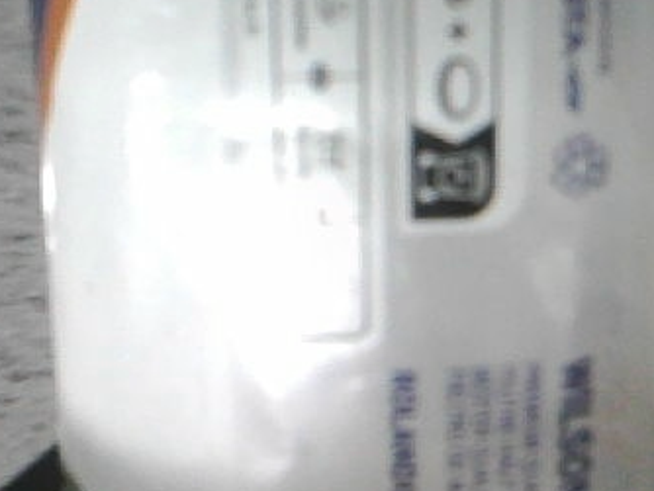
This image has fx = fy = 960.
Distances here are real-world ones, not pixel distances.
distance pixel [337, 400] and pixel [8, 317]

approx. 5.5 inches

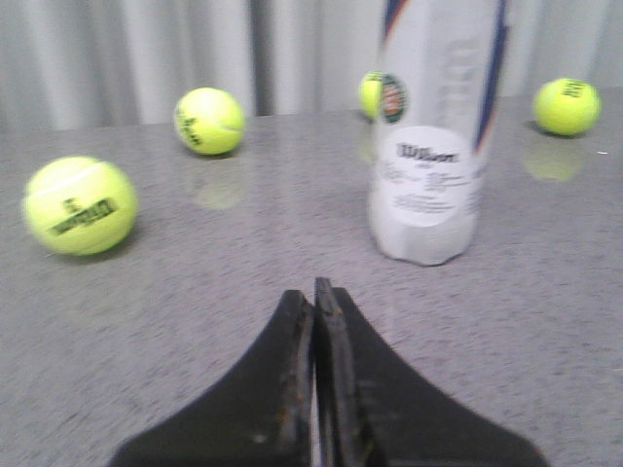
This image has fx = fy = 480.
distance pixel [548, 403] and pixel [588, 29]

approx. 28.9 inches

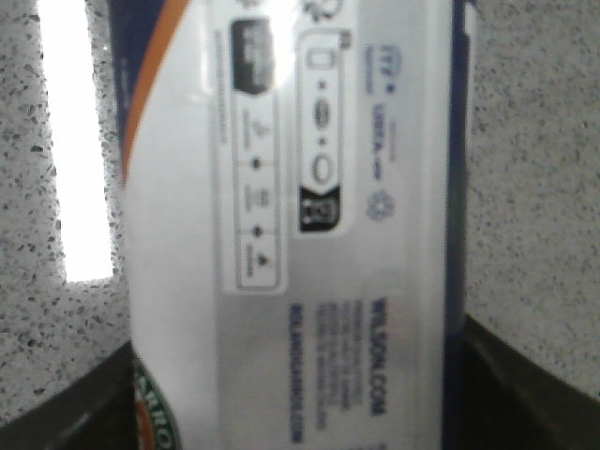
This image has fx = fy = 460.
distance pixel [461, 300] and pixel [365, 88]

approx. 1.6 inches

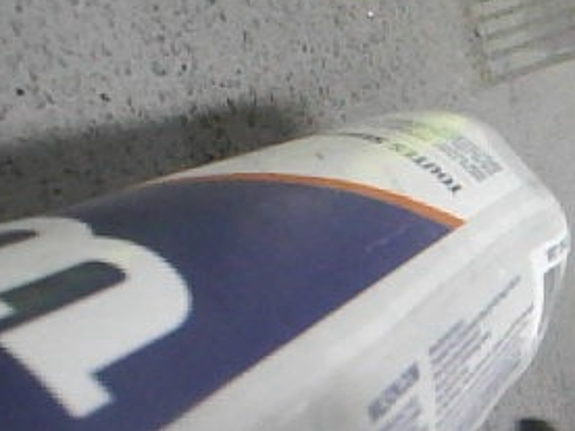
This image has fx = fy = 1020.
distance pixel [7, 119] and pixel [238, 180]

approx. 2.4 inches

